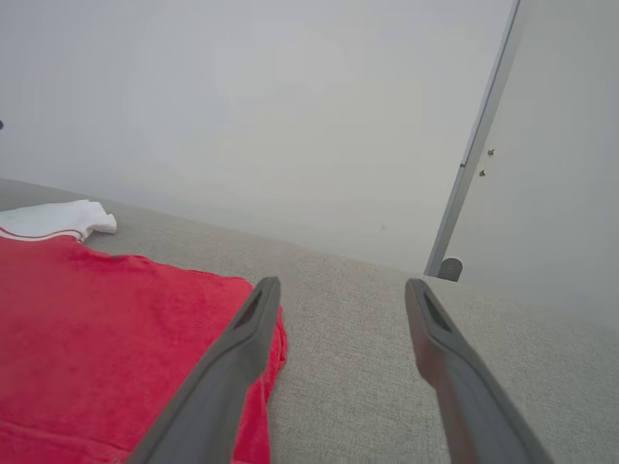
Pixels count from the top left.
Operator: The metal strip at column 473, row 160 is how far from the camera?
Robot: 49.1 cm
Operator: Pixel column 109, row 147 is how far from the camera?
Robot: 59.9 cm
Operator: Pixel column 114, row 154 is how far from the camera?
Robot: 60.3 cm
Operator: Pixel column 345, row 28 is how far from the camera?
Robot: 43.8 cm
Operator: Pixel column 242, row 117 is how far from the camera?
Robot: 51.9 cm
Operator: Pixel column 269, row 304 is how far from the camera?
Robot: 9.5 cm
